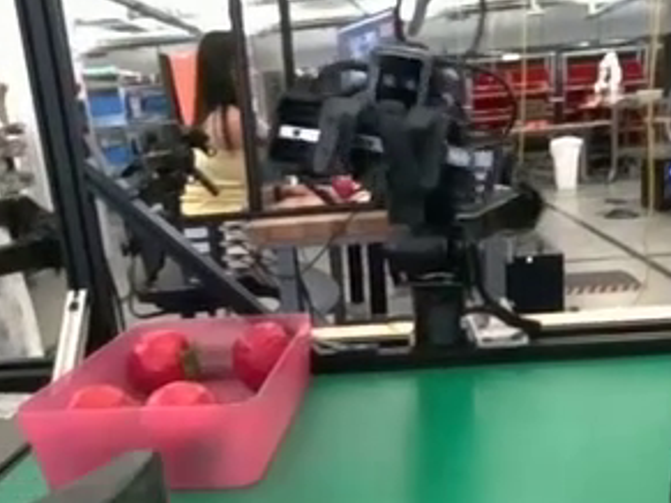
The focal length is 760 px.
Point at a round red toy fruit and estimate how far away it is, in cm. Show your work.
Pixel: (261, 344)
Edge pixels: (239, 376), (276, 323)
Size in the image = sqrt((276 - 239)^2 + (376 - 323)^2) = 65 px
Real size ≈ 6.3 cm
Distance = focal length * real size / size in the image = 760 * 6.3 / 65 = 73.7 cm
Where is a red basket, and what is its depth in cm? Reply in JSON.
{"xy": [215, 441], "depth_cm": 54.2}
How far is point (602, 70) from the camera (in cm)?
467.9
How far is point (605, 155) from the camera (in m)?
4.914
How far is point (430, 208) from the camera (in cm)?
71.0
